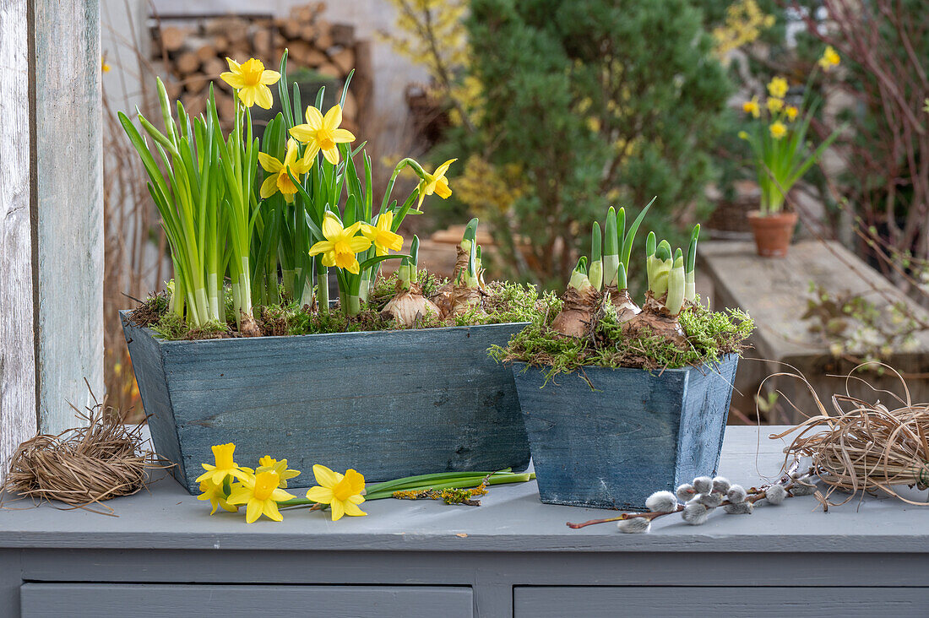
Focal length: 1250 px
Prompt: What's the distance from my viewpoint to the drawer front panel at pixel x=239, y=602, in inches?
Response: approximately 39.0 in

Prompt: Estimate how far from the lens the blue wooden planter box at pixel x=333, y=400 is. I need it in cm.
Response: approximately 105.8 cm

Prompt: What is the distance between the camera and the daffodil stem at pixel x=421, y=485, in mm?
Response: approximately 1067 mm

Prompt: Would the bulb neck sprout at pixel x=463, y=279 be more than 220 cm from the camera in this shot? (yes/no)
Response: no

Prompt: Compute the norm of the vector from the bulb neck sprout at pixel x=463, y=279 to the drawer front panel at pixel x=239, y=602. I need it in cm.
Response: approximately 33.7 cm

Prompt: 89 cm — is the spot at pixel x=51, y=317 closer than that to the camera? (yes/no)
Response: no

